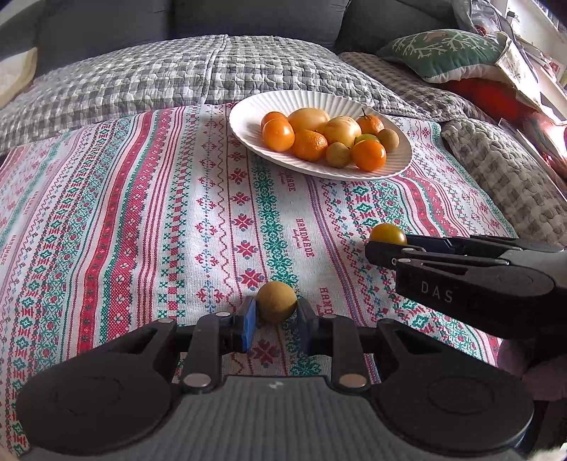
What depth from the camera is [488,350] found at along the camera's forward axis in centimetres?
15.3

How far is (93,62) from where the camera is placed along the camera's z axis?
502 mm

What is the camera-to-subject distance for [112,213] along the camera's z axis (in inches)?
8.34

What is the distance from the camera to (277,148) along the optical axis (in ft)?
0.815

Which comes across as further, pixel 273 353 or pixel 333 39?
pixel 333 39

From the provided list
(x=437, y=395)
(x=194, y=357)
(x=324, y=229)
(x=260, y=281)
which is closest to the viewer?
(x=437, y=395)

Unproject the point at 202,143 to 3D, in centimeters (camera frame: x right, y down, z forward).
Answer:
(-8.4, -11.4, 28.1)

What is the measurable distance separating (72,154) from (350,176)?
1.193ft

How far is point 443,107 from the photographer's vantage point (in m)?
0.382

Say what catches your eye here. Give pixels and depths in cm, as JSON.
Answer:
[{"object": "tan longan", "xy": [276, 301], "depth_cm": 15.3}]

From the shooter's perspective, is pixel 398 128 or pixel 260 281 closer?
pixel 260 281

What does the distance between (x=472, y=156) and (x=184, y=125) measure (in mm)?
456

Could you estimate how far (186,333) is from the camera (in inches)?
3.65

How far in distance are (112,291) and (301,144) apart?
0.218 metres

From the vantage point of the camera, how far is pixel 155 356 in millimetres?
68

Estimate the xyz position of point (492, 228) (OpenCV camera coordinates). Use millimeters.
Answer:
(275, -19, 251)

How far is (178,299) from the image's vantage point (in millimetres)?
167

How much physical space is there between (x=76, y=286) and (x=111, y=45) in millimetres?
902
